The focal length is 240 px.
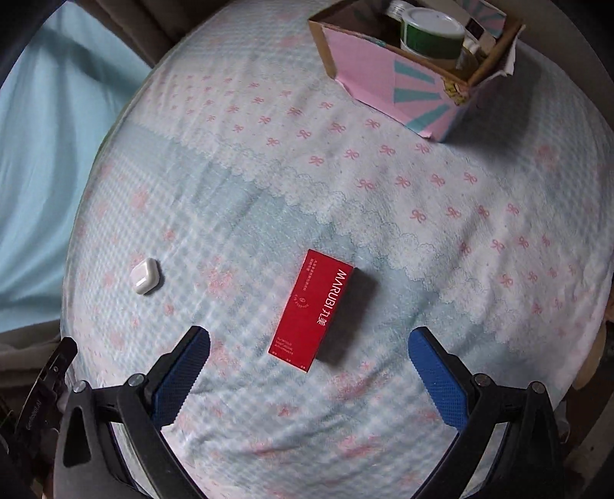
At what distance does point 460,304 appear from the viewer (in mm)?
190

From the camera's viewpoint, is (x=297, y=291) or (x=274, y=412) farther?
(x=274, y=412)

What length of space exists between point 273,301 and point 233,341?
72mm

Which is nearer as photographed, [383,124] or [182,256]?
[383,124]

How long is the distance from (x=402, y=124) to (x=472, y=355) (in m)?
0.254

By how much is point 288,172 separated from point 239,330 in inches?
7.21

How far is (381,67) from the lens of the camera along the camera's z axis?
0.156 m

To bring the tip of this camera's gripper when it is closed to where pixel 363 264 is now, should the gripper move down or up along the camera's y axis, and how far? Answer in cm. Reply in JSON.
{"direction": "up", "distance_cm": 3.5}

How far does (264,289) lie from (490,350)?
0.821ft

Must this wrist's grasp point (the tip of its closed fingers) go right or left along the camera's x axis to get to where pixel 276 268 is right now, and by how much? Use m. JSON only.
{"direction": "left", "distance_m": 0.033}

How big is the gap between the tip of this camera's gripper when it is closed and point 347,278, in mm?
71

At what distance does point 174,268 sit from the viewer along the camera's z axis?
279 mm

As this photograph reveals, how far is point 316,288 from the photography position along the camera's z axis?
0.194 meters

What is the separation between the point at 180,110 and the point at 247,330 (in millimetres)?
364

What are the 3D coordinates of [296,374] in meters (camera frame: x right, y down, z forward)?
(-0.012, 0.120, 0.233)

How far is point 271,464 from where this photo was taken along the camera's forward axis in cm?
23.2

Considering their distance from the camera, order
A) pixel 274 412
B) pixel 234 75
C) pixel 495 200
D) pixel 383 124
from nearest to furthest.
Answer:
1. pixel 495 200
2. pixel 383 124
3. pixel 274 412
4. pixel 234 75

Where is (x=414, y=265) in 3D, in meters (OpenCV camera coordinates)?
(0.100, 0.003, 0.205)

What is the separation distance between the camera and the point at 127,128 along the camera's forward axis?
12.85 inches

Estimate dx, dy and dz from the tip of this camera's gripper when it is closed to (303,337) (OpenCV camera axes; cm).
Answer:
(-0.4, 2.8, 6.6)

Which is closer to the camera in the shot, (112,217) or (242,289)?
(242,289)

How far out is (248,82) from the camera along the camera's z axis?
0.845 ft

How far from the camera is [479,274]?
186mm

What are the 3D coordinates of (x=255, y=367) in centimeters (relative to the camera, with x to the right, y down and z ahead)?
(-5.8, 11.8, 24.5)

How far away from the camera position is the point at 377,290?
0.704 ft

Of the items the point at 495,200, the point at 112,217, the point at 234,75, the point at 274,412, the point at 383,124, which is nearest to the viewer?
the point at 495,200

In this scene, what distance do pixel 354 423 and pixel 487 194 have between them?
0.932 feet
